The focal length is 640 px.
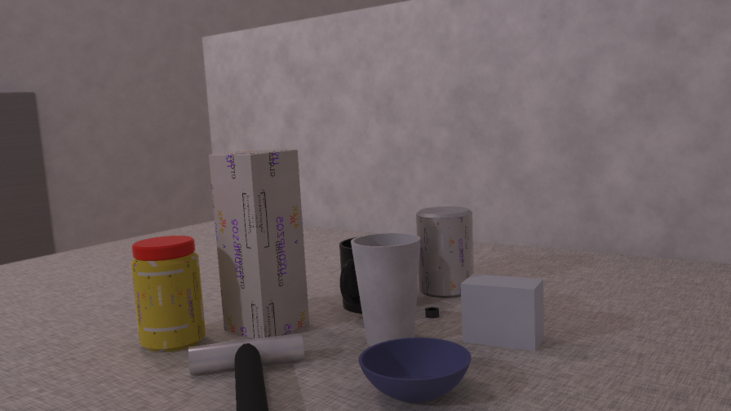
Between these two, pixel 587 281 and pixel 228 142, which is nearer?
pixel 587 281

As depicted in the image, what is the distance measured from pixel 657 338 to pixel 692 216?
366mm

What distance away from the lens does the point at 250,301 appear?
2.324 ft

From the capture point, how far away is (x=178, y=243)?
0.684 m

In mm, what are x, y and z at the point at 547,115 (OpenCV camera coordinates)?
(299, -148, 1057)

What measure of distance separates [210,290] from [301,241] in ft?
0.844

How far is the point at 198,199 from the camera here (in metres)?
2.862

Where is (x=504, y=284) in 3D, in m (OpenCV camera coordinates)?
(0.141, 0.080, 0.652)

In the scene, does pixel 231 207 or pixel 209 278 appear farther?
pixel 209 278

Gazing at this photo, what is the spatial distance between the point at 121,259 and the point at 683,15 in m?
1.009

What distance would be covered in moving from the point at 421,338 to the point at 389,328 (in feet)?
0.210

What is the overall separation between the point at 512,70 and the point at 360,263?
573 millimetres

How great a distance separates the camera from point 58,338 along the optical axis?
752mm

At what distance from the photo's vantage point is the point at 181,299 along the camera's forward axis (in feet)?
2.240

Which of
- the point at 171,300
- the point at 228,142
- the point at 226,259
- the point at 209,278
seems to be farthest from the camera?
the point at 228,142

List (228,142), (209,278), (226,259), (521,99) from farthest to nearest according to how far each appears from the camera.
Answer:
(228,142), (521,99), (209,278), (226,259)

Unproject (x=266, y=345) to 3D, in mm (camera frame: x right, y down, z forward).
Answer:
(-97, 137, 629)

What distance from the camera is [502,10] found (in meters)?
1.077

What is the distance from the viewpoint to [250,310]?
71.1 cm

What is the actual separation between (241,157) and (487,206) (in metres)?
0.583

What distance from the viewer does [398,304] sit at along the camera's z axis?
65.3 centimetres

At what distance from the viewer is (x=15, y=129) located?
98.34 inches
